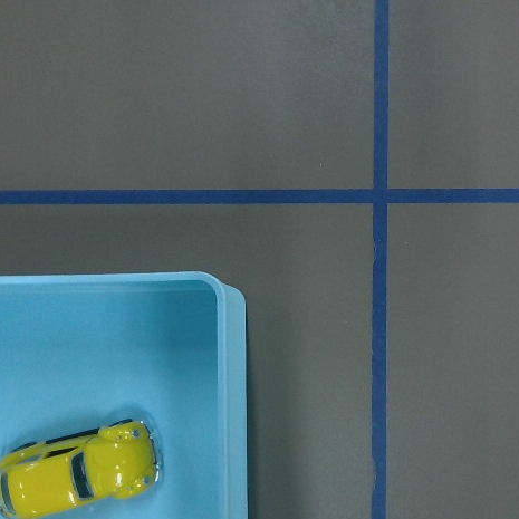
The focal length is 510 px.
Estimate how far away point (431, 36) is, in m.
0.371
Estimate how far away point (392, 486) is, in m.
0.362
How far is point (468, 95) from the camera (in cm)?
36.9
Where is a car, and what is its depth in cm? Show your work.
Position in the image: (65, 473)
Edge pixels: (64, 435), (81, 504)
Size in the image = √((81 - 64)² + (504 - 435)²) = 71 px
Physical size ≈ 4.9 cm
Depth = focal length · physical size / size in the image = 510 · 4.9 / 71 = 35.2 cm
